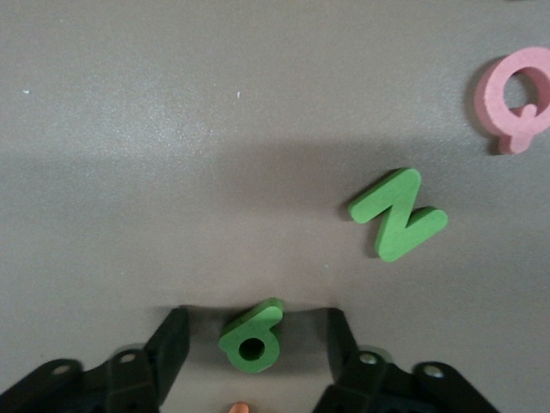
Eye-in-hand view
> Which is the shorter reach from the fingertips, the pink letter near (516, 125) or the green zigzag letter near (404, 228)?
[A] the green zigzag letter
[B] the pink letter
A
